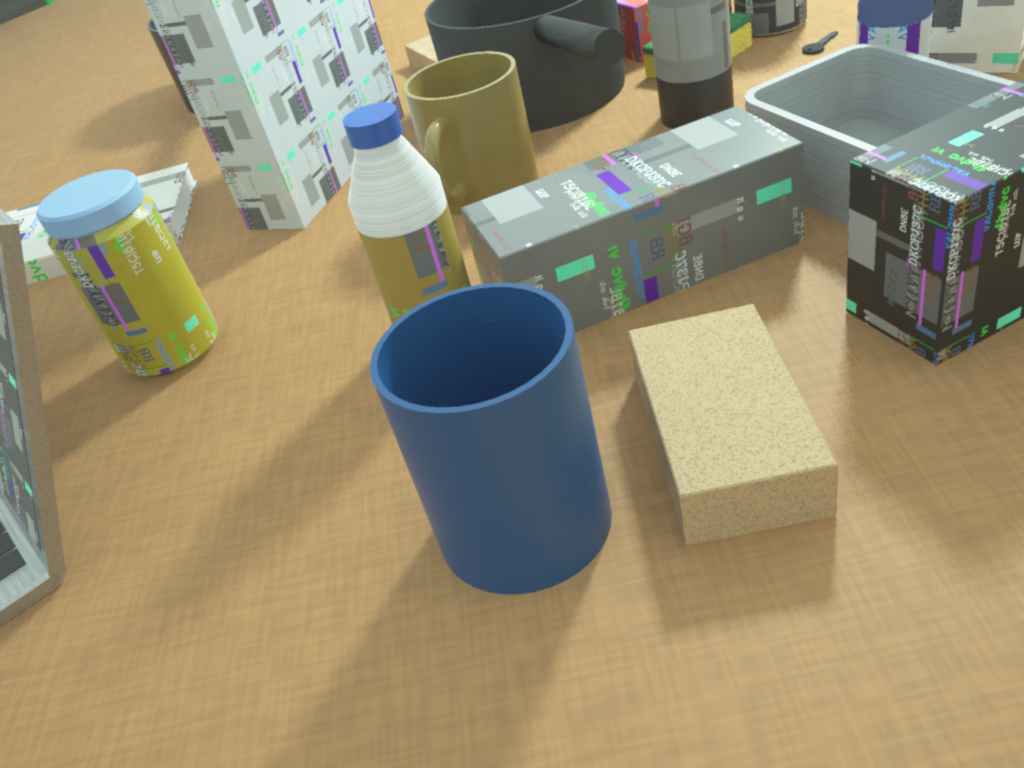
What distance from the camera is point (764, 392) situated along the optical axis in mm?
418

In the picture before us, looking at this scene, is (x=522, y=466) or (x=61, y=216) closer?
(x=522, y=466)

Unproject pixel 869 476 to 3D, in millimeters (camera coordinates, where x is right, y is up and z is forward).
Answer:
(164, -43, 410)

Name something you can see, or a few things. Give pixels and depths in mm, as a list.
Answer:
- key (818, 45): 786 mm
- mug (502, 453): 346 mm

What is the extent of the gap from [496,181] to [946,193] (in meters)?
0.344

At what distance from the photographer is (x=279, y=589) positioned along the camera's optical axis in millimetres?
433

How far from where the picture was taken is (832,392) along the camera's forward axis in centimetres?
45.7

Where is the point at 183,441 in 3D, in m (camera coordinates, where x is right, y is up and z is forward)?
(-0.200, -0.035, 0.542)

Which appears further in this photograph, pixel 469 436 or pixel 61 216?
pixel 61 216

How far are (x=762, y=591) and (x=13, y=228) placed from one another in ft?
1.176

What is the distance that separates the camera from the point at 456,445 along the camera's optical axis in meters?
0.343

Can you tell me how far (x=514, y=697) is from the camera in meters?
0.361

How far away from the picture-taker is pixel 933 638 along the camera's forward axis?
0.343 m

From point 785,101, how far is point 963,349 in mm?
256

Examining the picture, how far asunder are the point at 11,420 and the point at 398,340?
8.40 inches

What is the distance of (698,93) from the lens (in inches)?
27.46

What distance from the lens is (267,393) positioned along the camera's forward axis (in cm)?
56.2

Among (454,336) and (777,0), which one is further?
(777,0)
